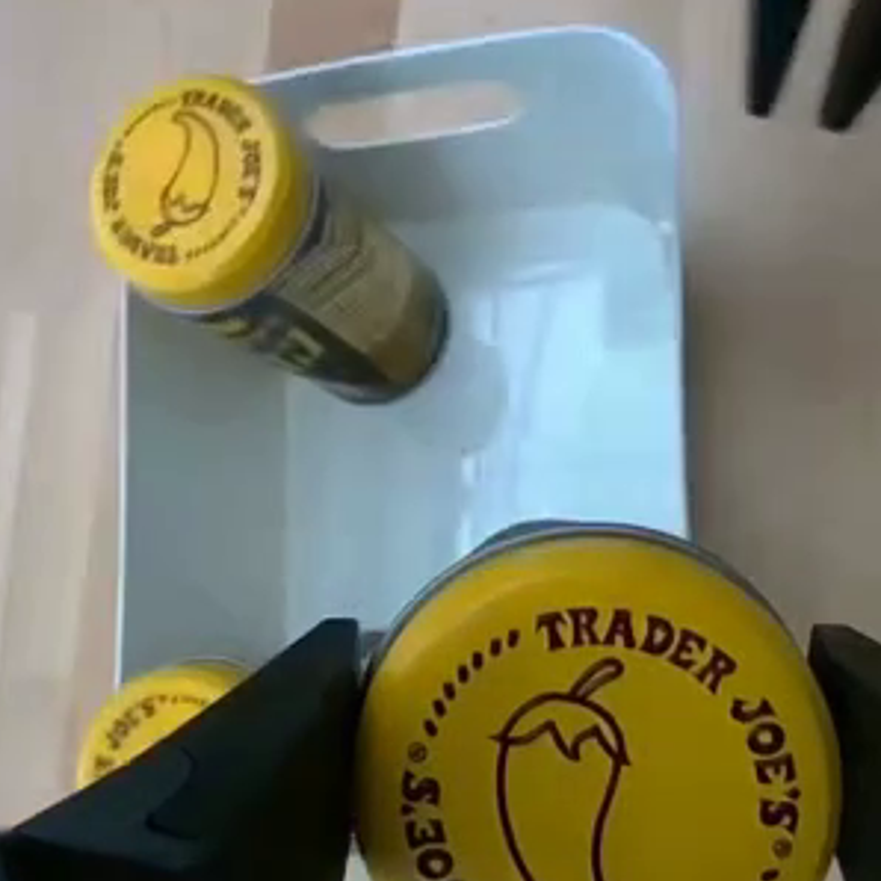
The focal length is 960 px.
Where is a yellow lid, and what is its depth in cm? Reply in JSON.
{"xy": [601, 787], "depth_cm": 8.8}
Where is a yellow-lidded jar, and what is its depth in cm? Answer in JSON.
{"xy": [235, 237], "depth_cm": 19.2}
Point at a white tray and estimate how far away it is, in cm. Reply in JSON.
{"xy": [305, 498], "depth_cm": 30.1}
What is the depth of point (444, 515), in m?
0.289
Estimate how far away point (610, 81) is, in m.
0.217
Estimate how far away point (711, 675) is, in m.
0.086
